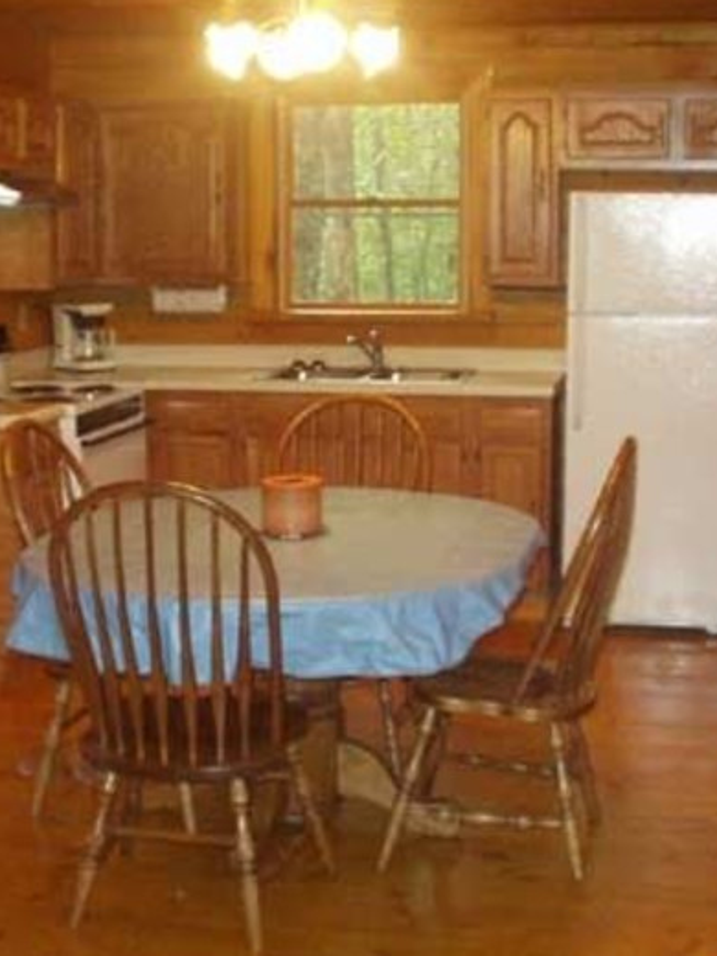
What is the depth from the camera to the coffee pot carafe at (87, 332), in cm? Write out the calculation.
Edge pixels: (84, 302), (84, 370)
True size parallel to the image plane ~ 25.6 cm
Size in pixels = 370 - 302 = 68 px
Focal length ~ 1790 px
Depth = focal length * true size / size in pixels = 1790 * 25.6 / 68 = 673.9 cm
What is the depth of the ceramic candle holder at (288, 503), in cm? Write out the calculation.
Edge pixels: (291, 473), (291, 540)
True size parallel to the image plane ~ 14.3 cm
Size in pixels = 540 - 473 = 67 px
Depth = focal length * true size / size in pixels = 1790 * 14.3 / 67 = 382.0 cm
